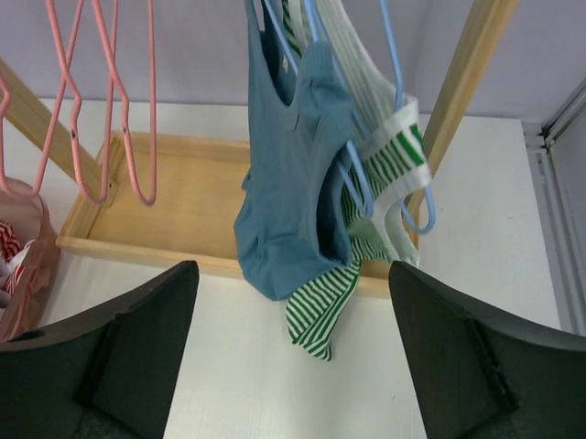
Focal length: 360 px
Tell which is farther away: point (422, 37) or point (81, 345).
My answer is point (422, 37).

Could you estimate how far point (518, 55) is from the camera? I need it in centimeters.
About 57.3 cm from the camera.

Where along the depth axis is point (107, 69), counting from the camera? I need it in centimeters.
The camera is 69.9 cm from point (107, 69).

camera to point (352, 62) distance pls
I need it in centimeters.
That's 26.9 cm.

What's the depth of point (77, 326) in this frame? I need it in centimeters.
The camera is 8.3 cm from point (77, 326).

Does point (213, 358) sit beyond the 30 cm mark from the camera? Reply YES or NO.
YES

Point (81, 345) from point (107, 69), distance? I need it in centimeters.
I'd say 78.2 cm.

